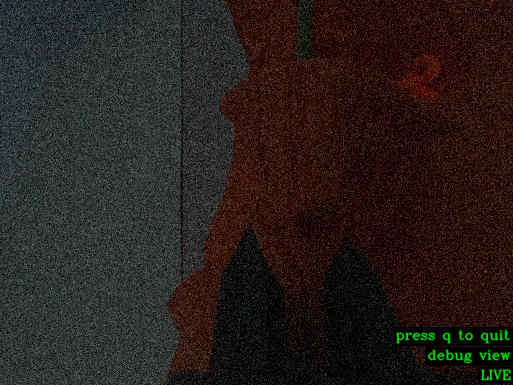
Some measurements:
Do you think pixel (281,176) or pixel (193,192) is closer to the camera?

pixel (281,176)

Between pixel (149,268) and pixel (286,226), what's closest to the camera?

pixel (286,226)

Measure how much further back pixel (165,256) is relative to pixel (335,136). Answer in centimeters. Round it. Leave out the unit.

26

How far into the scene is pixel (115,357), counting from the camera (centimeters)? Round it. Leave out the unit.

30

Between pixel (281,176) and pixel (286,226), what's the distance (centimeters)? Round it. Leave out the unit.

1

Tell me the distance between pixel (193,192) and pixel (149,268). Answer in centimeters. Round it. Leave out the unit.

9

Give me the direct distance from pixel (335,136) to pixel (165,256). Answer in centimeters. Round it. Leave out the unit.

29

